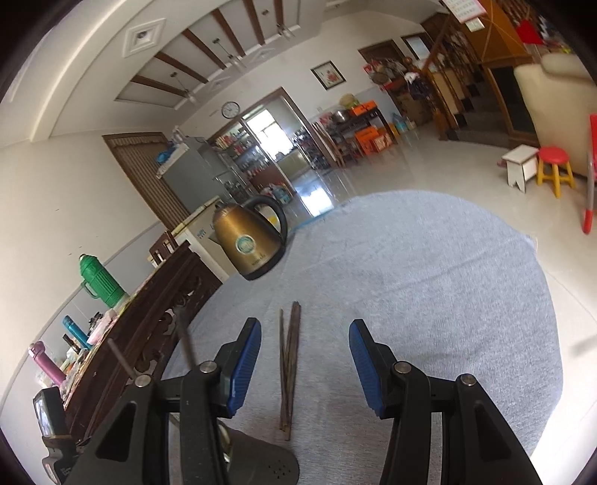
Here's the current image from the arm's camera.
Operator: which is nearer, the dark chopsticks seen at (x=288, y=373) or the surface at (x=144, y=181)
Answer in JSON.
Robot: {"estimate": "dark chopsticks seen at (x=288, y=373)"}
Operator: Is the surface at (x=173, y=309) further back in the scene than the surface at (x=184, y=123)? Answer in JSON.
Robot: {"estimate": false}
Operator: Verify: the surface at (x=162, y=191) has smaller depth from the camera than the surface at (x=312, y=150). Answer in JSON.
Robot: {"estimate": true}
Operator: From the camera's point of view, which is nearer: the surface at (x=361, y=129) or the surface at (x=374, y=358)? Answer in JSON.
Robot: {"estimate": "surface at (x=374, y=358)"}
